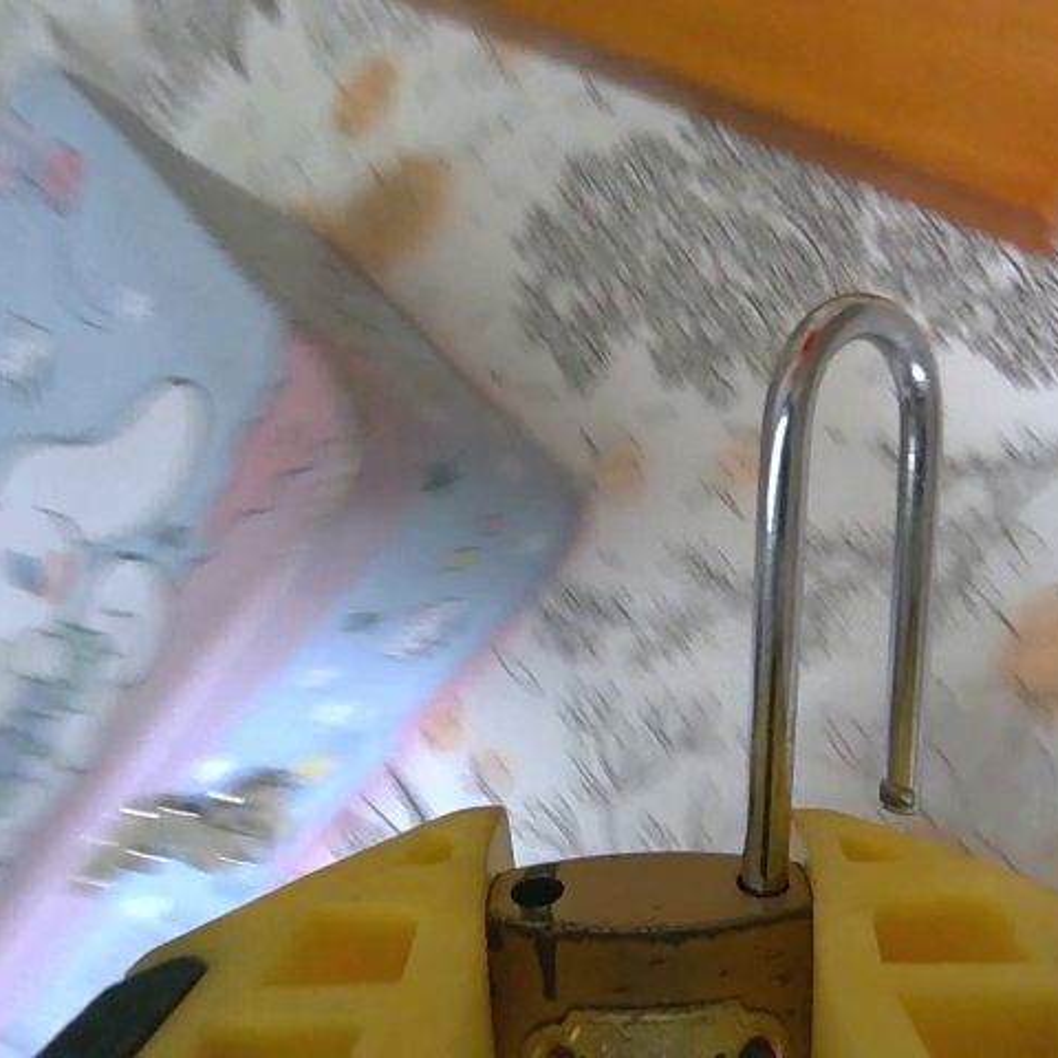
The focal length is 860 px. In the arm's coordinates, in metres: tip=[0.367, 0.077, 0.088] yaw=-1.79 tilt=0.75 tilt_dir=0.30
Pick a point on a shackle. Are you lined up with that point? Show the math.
Shackle: at (779, 598)
Where the gripper would land if lowered vertically: (647, 856)
Offset right in the image ≈ 0.020 m
Offset up in the image ≈ 0.025 m
Image right, in the arm's axes = (cos(yaw), sin(yaw)) = (cos(-1.79), sin(-1.79)) = (-0.217, -0.976)
Image up, in the arm's axes = (-sin(yaw), cos(yaw)) = (0.976, -0.217)
Move = offset right × image right + offset up × image up = 0.020 × (-0.217, -0.976) + 0.025 × (0.976, -0.217) = (0.020, -0.025) m
Target = tip + move = (0.367, 0.077) + (0.020, -0.025) = (0.387, 0.052) m
Length of the move = √(0.020² + (-0.025)²) = 0.032 m
Lined up (within 0.02 m)? 0.032 ≥ 0.02, so no
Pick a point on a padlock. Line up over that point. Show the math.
Padlock: at (651, 959)
Where the gripper would land if lowered vertically: (647, 856)
Offset right in the image ≈ 0.009 m
Offset up in the image ≈ -0.004 m
Image right, in the arm's axes = (cos(yaw), sin(yaw)) = (cos(-1.79), sin(-1.79)) = (-0.217, -0.976)
Image up, in the arm's axes = (-sin(yaw), cos(yaw)) = (0.976, -0.217)
Move = offset right × image right + offset up × image up = 0.009 × (-0.217, -0.976) + (-0.004) × (0.976, -0.217) = (-0.006, -0.008) m
Target = tip + move = (0.367, 0.077) + (-0.006, -0.008) = (0.361, 0.069) m
Length of the move = √((-0.006)² + (-0.008)²) = 0.010 m
Lined up to begin with (within 0.02 m)? 0.010 < 0.02, so yes
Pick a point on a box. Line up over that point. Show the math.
Box: at (192, 554)
Where the gripper would land if lowered vertically: (647, 856)
Offset right in the image ≈ -0.075 m
Offset up in the image ≈ 0.040 m
Image right, in the arm's axes = (cos(yaw), sin(yaw)) = (cos(-1.79), sin(-1.79)) = (-0.217, -0.976)
Image up, in the arm's axes = (-sin(yaw), cos(yaw)) = (0.976, -0.217)
Move = offset right × image right + offset up × image up = -0.075 × (-0.217, -0.976) + 0.040 × (0.976, -0.217) = (0.055, 0.065) m
Target = tip + move = (0.367, 0.077) + (0.055, 0.065) = (0.422, 0.142) m
Length of the move = √(0.055² + 0.065²) = 0.085 m
Lined up to begin with (within 0.02 m)? 0.085 ≥ 0.02, so no
